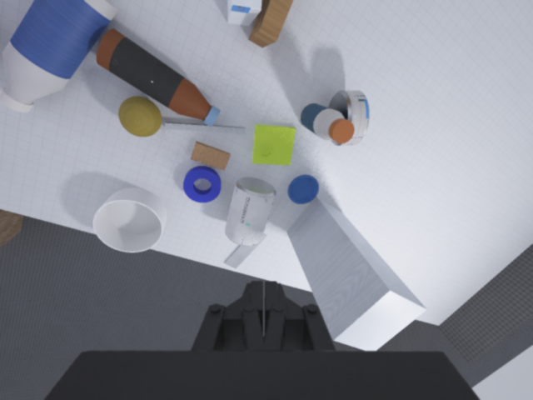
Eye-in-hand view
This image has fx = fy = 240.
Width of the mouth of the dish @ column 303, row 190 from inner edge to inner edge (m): 0.055 m
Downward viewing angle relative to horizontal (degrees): 60 degrees
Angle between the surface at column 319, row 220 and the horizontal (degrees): 90 degrees
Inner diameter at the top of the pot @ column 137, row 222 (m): 0.102 m
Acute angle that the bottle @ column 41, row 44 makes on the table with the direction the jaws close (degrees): 44 degrees
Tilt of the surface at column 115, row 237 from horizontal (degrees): 88 degrees
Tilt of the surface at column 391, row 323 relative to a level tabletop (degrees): 0 degrees
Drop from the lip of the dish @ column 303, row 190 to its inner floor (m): 0.010 m
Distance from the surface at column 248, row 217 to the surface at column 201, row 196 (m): 0.097 m
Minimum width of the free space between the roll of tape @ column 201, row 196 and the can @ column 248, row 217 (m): 0.024 m
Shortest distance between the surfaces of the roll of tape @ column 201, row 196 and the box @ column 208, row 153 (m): 0.006 m
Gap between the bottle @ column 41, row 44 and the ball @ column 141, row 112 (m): 0.061 m
